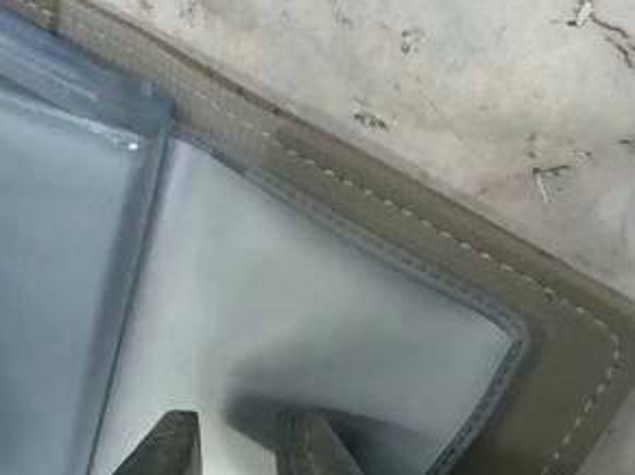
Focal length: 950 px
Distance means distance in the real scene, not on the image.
Distance from pixel (62, 197) to pixel (507, 449)? A rough figure will do.
=> About 3 inches, straight-line.
Figure out whether pixel (62, 197) or pixel (389, 164) is nearer the camera.
=> Going with pixel (389, 164).
What is the distance between the camera and pixel (241, 332)? A rough figure will do.
=> 6 inches, roughly.
depth from camera for pixel (535, 321)
A rough figure will do.
=> It's 5 inches away.
Tell me the distance from the viewpoint to pixel (507, 449). A rough figure will do.
=> Around 5 inches.
What is the distance between the camera and pixel (228, 99)? A rough figure will do.
=> Maybe 6 inches.
How much distance separates the camera from pixel (42, 3)? A rough figure will do.
=> It's 6 inches away.
